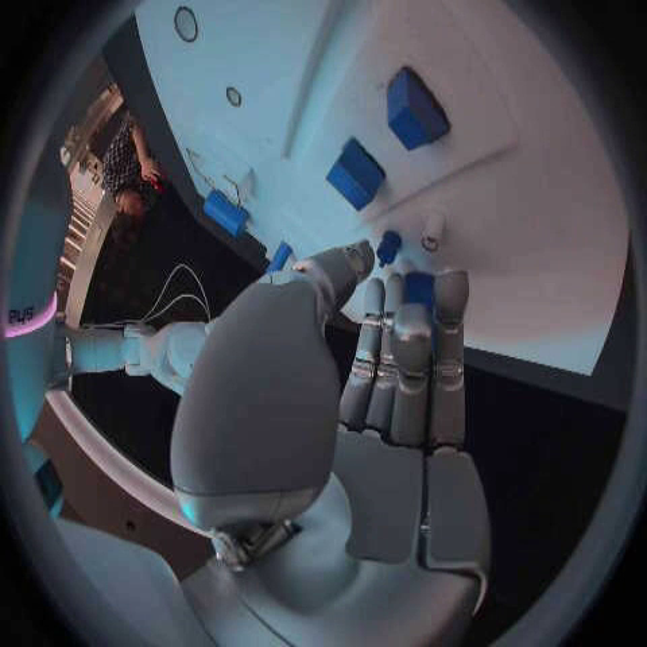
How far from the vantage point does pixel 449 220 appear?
0.274ft

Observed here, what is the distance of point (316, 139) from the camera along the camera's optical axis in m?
0.084

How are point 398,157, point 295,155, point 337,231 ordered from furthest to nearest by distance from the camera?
point 337,231 > point 295,155 > point 398,157

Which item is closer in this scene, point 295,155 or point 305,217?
point 295,155

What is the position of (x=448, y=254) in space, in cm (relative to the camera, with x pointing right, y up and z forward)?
(8.1, 3.8, 10.3)

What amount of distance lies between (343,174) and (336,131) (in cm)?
2.7

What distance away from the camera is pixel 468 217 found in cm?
7.4

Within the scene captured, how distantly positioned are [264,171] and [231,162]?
0.035m

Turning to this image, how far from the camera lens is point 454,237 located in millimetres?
90

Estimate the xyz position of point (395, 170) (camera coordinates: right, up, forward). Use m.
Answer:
(0.034, 0.061, 0.075)

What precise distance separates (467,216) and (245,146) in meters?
0.156

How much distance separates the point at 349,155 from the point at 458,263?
0.301ft

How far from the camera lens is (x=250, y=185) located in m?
0.153

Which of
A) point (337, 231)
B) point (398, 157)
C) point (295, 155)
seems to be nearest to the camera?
point (398, 157)

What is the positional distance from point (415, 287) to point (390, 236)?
0.139 ft

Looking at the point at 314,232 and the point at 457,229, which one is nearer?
the point at 457,229

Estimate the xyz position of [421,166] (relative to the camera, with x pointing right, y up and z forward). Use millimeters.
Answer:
(43, 58, 65)

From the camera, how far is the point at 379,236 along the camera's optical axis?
133 millimetres

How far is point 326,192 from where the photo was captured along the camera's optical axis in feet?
0.384

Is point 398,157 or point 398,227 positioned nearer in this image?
point 398,157

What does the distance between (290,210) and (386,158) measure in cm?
11.4

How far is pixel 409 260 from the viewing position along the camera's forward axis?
13.4 centimetres

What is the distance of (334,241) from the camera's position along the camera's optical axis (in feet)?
0.552
